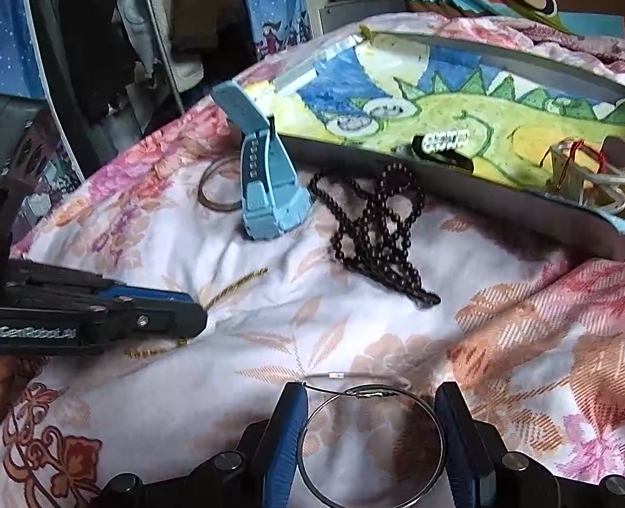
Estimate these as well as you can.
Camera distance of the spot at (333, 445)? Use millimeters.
about 110 millimeters

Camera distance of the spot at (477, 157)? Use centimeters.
about 25.1 centimeters

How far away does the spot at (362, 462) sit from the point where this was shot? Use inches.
about 4.0 inches

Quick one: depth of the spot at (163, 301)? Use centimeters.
about 17.6 centimeters

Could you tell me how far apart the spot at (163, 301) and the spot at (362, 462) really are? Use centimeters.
about 12.6 centimeters

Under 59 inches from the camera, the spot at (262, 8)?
yes

